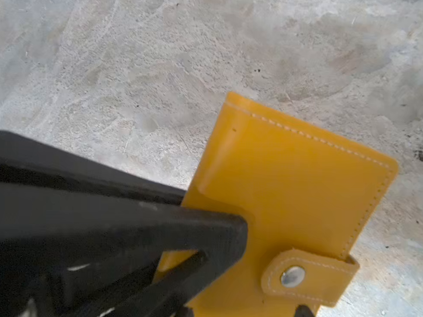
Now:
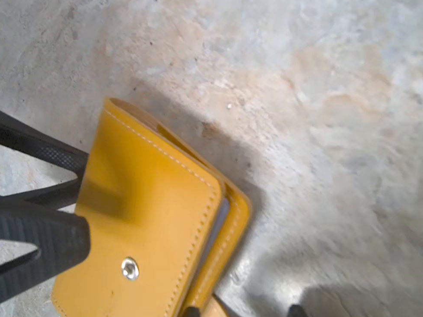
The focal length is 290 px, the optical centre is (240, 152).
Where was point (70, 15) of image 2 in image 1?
hidden
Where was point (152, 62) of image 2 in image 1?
[415, 237]
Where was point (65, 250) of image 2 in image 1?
moved
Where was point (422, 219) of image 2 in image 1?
out of view
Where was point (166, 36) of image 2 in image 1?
out of view
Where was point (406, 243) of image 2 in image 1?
out of view
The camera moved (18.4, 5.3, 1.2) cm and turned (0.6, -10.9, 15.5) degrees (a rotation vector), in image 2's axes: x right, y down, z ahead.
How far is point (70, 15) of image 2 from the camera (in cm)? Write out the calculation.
Same point in image 1: hidden, so can't triangulate
Depth ~ 17.2 cm
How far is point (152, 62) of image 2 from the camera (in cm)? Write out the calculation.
Same point in image 1: (415, 237)
Lens distortion: small, but non-square pixels can throw off triangulation
Depth ~ 13.5 cm
